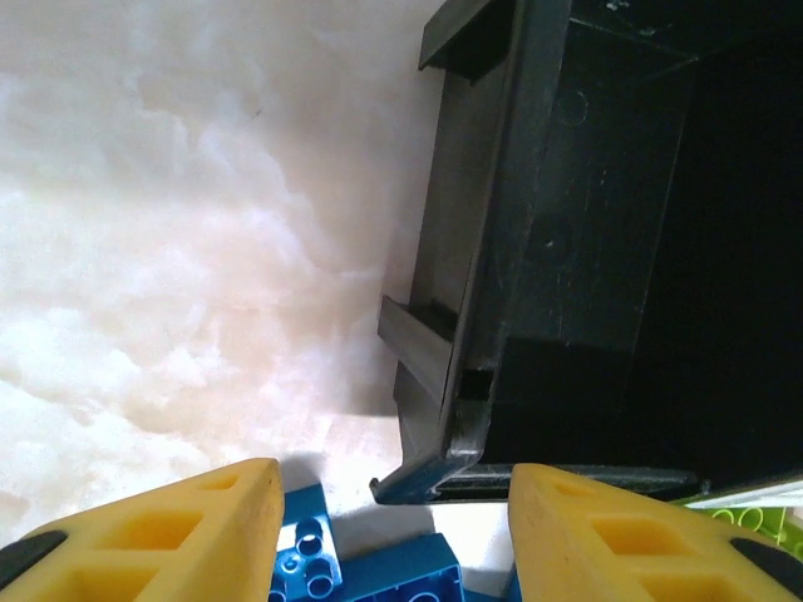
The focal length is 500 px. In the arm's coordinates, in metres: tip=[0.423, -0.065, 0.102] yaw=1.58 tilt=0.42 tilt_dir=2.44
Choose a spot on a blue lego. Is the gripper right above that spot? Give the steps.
Blue lego: at (308, 573)
Going straight down, the gripper lands at: (328, 369)
Offset right in the picture: about -0.011 m
Offset up in the picture: about -0.066 m
Picture right, in the arm's axes = (cos(yaw), sin(yaw)) = (cos(1.58), sin(1.58)) = (-0.009, 1.000)
Picture up, in the arm's axes = (-sin(yaw), cos(yaw)) = (-1.000, -0.009)
Move = offset right * picture right + offset up * picture up = -0.011 * (-0.009, 1.000) + (-0.066) * (-1.000, -0.009) = (0.066, -0.010) m
New position = tip + move = (0.423, -0.065) + (0.066, -0.010) = (0.489, -0.075) m
Length of the move = sqrt(0.066^2 + (-0.010)^2) = 0.067 m
Lined up (within 0.02 m)? 0.067 >= 0.02, so no
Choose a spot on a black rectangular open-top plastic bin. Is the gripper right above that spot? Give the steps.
Black rectangular open-top plastic bin: at (600, 325)
Going straight down, the gripper lands at: (328, 369)
Offset right in the picture: about 0.107 m
Offset up in the picture: about 0.012 m
Picture right, in the arm's axes = (cos(yaw), sin(yaw)) = (cos(1.58), sin(1.58)) = (-0.009, 1.000)
Picture up, in the arm's axes = (-sin(yaw), cos(yaw)) = (-1.000, -0.009)
Move = offset right * picture right + offset up * picture up = 0.107 * (-0.009, 1.000) + 0.012 * (-1.000, -0.009) = (-0.013, 0.107) m
New position = tip + move = (0.423, -0.065) + (-0.013, 0.107) = (0.410, 0.042) m
Length of the move = sqrt((-0.013)^2 + 0.107^2) = 0.108 m
Lined up (within 0.02 m)? 0.108 >= 0.02, so no
